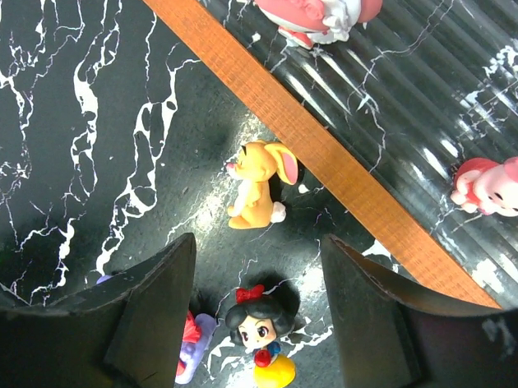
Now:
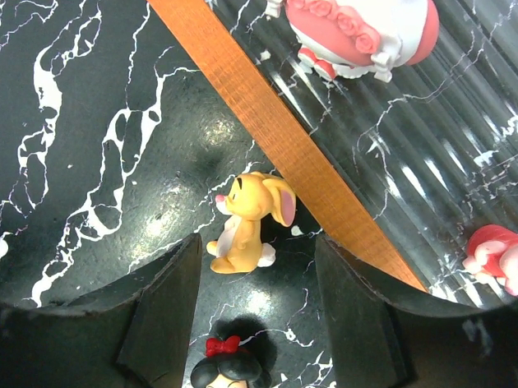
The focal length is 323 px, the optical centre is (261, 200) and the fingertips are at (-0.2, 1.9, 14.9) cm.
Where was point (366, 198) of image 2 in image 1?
[360, 154]
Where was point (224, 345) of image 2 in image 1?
[251, 293]
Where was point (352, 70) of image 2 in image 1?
[325, 36]
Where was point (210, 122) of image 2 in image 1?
[217, 103]
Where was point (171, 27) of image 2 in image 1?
[172, 27]
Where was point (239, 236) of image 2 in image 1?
[250, 196]
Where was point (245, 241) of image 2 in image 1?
[255, 199]
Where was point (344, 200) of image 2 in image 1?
[341, 159]
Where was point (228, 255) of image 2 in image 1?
[243, 213]
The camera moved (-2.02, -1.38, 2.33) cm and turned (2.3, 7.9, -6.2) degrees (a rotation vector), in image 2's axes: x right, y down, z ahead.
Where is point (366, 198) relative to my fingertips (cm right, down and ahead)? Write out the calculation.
Match in image 1: (360, 154)
Lens distortion: small
Corrected for the turn = (360, 154) rotated by (-2.3, -7.9, 6.2) degrees = (316, 177)
Parallax in x = 316 - 366 = -50 px
Pixels from centre = 316 - 261 = 55 px
Depth = (focal length * move right - pixels from centre * move ahead) / parallax = (323 * (-2.02) - 55 * 2.33) / (-50) = (-652.46 - 128.15) / (-50) = -780.61 / (-50) = 15.6 cm
Right of the camera = (x - centre x) * depth / focal length = (366 - 261) * 15.6 / 323 = 5.1 cm
Down from the camera = (y - centre y) * depth / focal length = (198 - 200) * 15.6 / 323 = -0.1 cm
From the fingertips = (right, down, depth) - fingertips = (5.1, -0.1, 15.6) - (-0.2, 1.9, 14.9) = (5.3, -2.0, 0.7) cm
Between the fingers? no
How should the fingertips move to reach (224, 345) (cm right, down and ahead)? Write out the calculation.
Match in image 1: (251, 293)
Lens distortion: small
Corrected for the turn = (251, 293) rotated by (-2.3, -7.9, 6.2) degrees = (195, 305)
Parallax in y = 305 - 345 = -40 px
Pixels from centre = 305 - 200 = 105 px
Depth = (focal length * move down - pixels from centre * move ahead) / parallax = (323 * (-1.38) - 105 * 2.33) / (-40) = (-445.74 - 244.65) / (-40) = -690.39 / (-40) = 17.3 cm
Right of the camera = (x - centre x) * depth / focal length = (224 - 261) * 17.3 / 323 = -2.0 cm
Down from the camera = (y - centre y) * depth / focal length = (345 - 200) * 17.3 / 323 = 7.8 cm
From the fingertips = (right, down, depth) - fingertips = (-2.0, 7.8, 17.3) - (-0.2, 1.9, 14.9) = (-1.8, 5.9, 2.4) cm
Between the fingers? no
